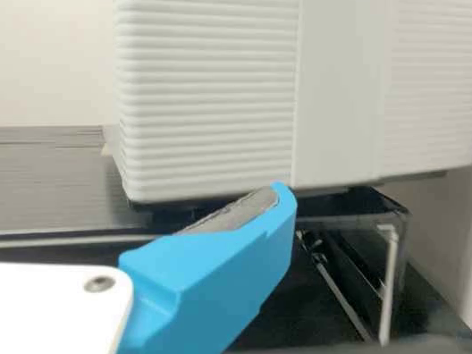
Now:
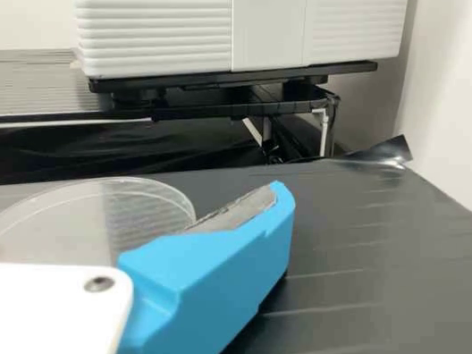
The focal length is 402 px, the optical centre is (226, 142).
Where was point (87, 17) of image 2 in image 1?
[134, 136]
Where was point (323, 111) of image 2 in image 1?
[391, 228]
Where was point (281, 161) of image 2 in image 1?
[325, 260]
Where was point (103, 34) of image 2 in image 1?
[151, 153]
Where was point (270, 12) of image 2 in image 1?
[335, 125]
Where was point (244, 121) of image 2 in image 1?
hidden
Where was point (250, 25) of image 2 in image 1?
[313, 138]
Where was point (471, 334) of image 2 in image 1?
out of view
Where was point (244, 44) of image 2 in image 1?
[306, 159]
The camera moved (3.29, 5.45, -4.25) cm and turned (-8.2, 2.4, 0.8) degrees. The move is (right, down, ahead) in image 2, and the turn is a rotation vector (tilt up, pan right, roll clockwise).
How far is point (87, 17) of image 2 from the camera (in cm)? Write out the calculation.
In image 1: (134, 136)
Lens distortion: small
Without the rotation = (134, 136) rotated by (8.2, -2.4, -0.8) degrees = (114, 79)
Disparity in y = 79 - 17 = 62 px
Pixels from centre = 79 - 142 = -63 px
Depth = (focal length * move down - pixels from centre * move ahead) / disparity = (402 * 5.45 - (-63) * (-4.25)) / 62 = (2190.9 - 267.75) / 62 = 1923.15 / 62 = 31.0 cm
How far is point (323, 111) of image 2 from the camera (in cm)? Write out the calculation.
In image 1: (391, 228)
Lens distortion: small
Without the rotation = (391, 228) rotated by (8.2, -2.4, -0.8) degrees = (369, 166)
Disparity in y = 166 - 111 = 55 px
Pixels from centre = 166 - 142 = 24 px
Depth = (focal length * move down - pixels from centre * move ahead) / disparity = (402 * 5.45 - 24 * (-4.25)) / 55 = (2190.9 - (-102)) / 55 = 2292.9 / 55 = 41.7 cm
